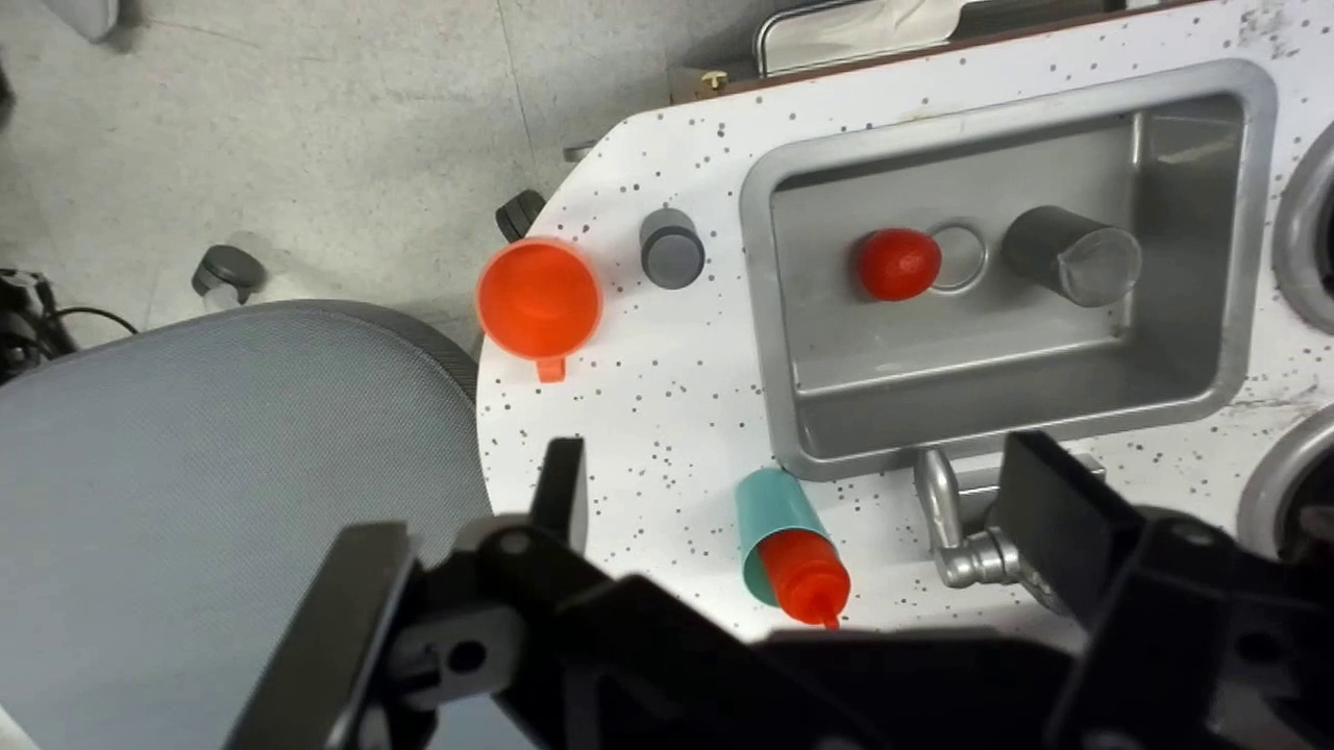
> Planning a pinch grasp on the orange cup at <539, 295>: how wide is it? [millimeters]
56 millimeters.
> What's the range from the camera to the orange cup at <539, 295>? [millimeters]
349 millimeters.
